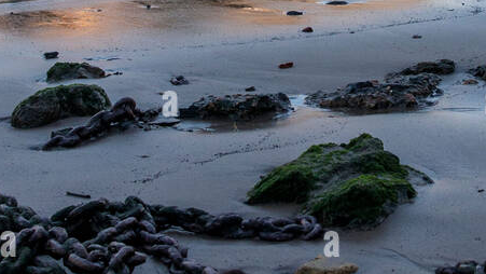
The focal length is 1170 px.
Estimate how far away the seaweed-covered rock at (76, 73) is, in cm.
769.1
